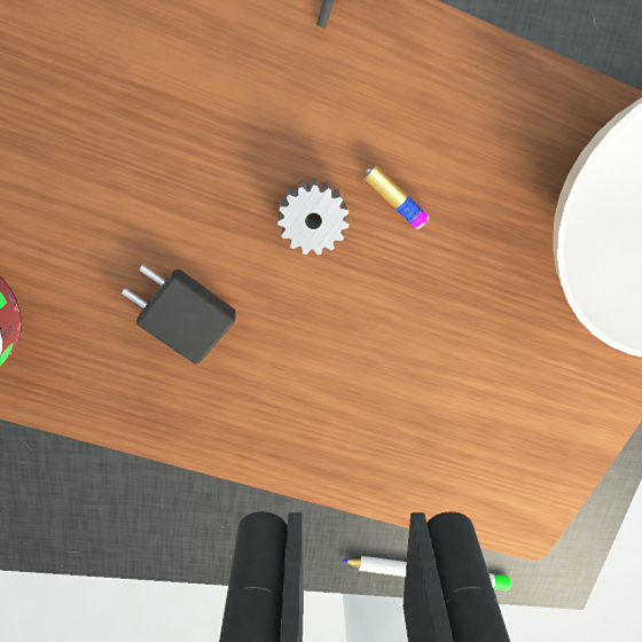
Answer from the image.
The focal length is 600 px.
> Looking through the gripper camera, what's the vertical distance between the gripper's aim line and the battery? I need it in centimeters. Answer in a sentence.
Moving 0.3 cm up aligns it.
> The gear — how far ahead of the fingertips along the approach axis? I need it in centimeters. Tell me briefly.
About 25.0 cm along the axis.
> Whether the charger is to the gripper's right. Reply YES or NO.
NO
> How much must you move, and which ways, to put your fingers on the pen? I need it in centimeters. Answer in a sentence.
Go 5.5 cm to the right, 28.5 cm down and 26.0 cm forward.
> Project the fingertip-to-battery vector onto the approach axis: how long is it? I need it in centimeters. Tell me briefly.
25.9 cm more.
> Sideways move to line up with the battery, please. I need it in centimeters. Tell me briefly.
Best guess: 3.7 cm to the right.
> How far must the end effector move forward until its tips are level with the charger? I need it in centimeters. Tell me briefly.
Approximately 24.8 cm.
